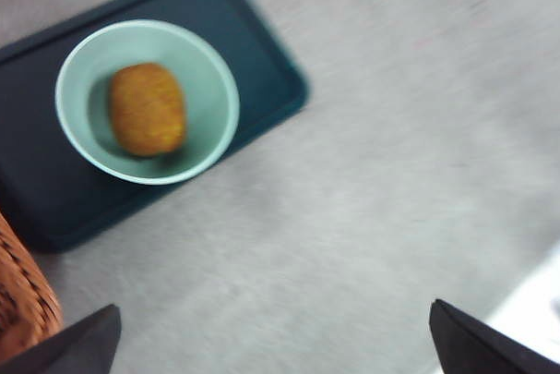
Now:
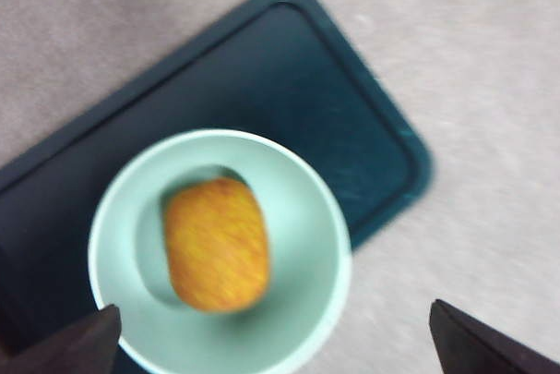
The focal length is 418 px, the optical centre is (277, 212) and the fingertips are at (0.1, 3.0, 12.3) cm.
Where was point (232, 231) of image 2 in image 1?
[158, 92]
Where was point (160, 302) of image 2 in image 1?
[104, 150]
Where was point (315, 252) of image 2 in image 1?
[214, 107]
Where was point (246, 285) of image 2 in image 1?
[167, 130]
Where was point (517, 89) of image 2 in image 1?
[370, 50]
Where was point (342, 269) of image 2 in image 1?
[230, 121]
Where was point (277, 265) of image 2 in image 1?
[190, 125]
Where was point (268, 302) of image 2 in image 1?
[183, 152]
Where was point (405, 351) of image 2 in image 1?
[284, 214]
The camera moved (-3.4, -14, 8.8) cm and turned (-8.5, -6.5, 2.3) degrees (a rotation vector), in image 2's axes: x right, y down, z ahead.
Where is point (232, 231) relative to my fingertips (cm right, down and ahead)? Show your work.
In image 1: (158, 92)
Lens distortion: small
Corrected for the turn = (158, 92) rotated by (8.5, 6.5, -2.3) degrees = (197, 30)
Parallax in y = 30 − 231 = -201 px
Pixels from centre = 30 − 212 = -182 px
Depth = (focal length × move down − pixels from centre × move ahead) ÷ parallax = (418 × (-14) − (-182) × 8.8) ÷ (-201) = (-5852 − (-1601.6)) ÷ (-201) = -4250.4 ÷ (-201) = 21.1 cm
Right of the camera = (x − centre x) × depth ÷ focal length = (232 − 277) × 21.1 ÷ 418 = -2.3 cm
Down from the camera = (y − centre y) × depth ÷ focal length = (231 − 212) × 21.1 ÷ 418 = 1.0 cm
Offset = (right, down, depth) − fingertips = (-2.3, 1.0, 21.1) − (0.1, 3.0, 12.3) = (-2.4, -2.0, 8.8) cm
Between the fingers? no
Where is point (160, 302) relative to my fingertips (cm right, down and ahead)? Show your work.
In image 1: (104, 150)
Lens distortion: small
Corrected for the turn = (104, 150) rotated by (8.5, 6.5, -2.3) degrees = (149, 95)
Parallax in y = 95 − 302 = -207 px
Pixels from centre = 95 − 212 = -117 px
Depth = (focal length × move down − pixels from centre × move ahead) ÷ parallax = (418 × (-14) − (-117) × 8.8) ÷ (-207) = (-5852 − (-1029.6)) ÷ (-207) = -4822.4 ÷ (-207) = 23.3 cm
Right of the camera = (x − centre x) × depth ÷ focal length = (160 − 277) × 23.3 ÷ 418 = -6.5 cm
Down from the camera = (y − centre y) × depth ÷ focal length = (302 − 212) × 23.3 ÷ 418 = 5.0 cm
Offset = (right, down, depth) − fingertips = (-6.5, 5.0, 23.3) − (0.1, 3.0, 12.3) = (-6.6, 2.0, 11.0) cm
Between the fingers? no
